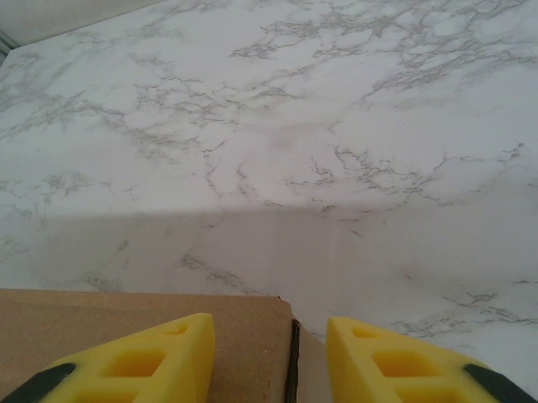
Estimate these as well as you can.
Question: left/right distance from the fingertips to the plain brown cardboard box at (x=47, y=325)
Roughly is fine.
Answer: left: 9 centimetres

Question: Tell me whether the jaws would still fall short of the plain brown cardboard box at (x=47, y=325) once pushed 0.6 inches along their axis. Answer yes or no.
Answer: yes

